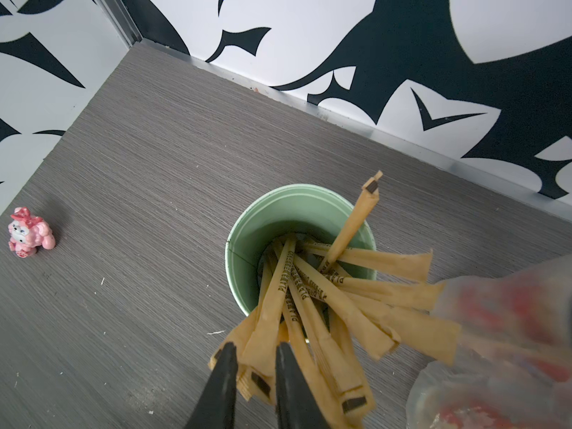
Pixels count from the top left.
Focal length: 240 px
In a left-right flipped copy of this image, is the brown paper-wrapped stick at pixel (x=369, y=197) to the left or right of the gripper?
Left
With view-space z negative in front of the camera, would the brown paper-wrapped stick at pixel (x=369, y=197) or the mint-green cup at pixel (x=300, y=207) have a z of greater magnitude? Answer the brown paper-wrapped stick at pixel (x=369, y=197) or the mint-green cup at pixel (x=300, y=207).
The mint-green cup
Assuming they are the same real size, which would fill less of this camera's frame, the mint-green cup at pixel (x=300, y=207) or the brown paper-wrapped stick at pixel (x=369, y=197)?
The mint-green cup
